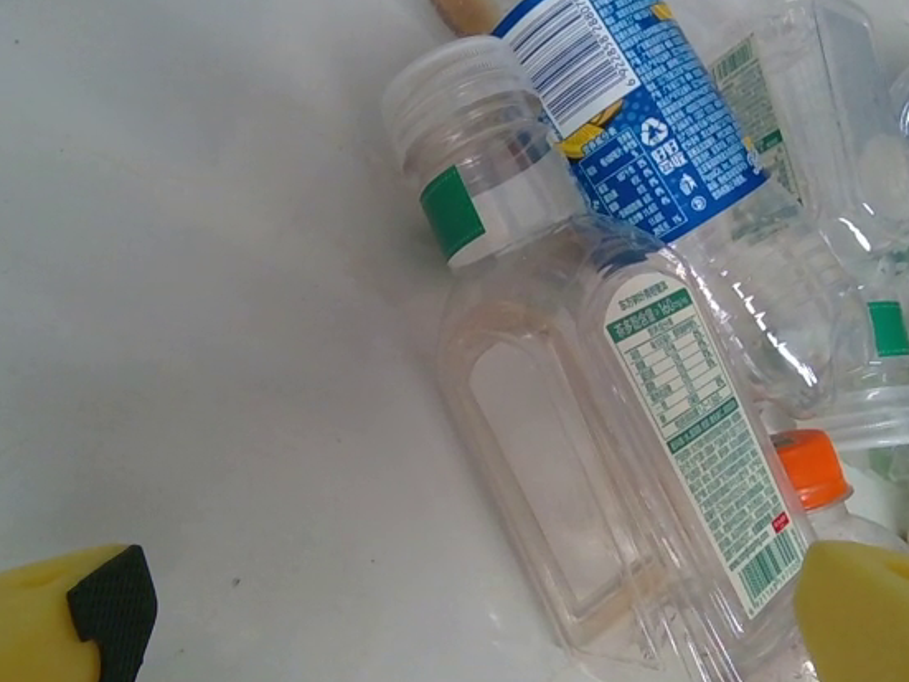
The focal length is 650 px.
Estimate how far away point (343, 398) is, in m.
0.166
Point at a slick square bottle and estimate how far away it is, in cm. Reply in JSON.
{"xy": [593, 484], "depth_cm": 14.0}
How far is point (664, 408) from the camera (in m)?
0.140
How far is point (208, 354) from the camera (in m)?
0.154
